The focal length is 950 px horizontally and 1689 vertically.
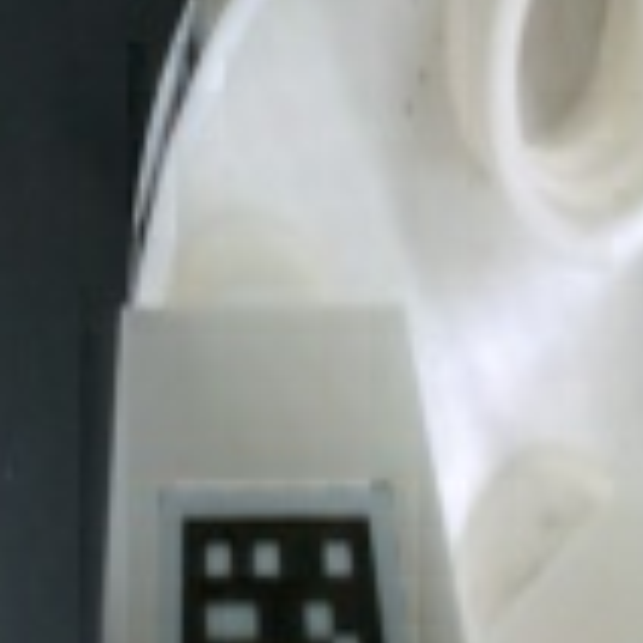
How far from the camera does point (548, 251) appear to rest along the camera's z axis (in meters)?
0.157

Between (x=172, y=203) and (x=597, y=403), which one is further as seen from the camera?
(x=597, y=403)

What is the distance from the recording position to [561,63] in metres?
0.154

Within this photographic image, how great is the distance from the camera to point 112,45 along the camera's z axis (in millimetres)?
148

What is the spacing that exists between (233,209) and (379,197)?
24 millimetres

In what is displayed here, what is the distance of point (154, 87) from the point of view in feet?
0.493

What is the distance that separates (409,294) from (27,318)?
62mm

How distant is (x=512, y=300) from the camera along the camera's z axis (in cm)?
16.0

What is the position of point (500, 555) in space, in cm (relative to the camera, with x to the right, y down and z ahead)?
(2.9, 2.1, 15.7)

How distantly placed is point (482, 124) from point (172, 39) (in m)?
0.049

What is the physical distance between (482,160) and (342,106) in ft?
0.074

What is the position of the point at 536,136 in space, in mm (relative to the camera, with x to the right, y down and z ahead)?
(34, -16, 155)

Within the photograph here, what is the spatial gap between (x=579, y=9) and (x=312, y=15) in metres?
0.042

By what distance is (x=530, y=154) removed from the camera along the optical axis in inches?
6.07

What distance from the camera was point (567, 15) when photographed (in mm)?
152

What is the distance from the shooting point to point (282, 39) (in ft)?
0.472

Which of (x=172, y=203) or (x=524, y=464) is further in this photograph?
(x=524, y=464)

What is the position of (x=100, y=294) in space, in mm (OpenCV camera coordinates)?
(-36, -3, 155)

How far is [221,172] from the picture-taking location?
0.475 feet
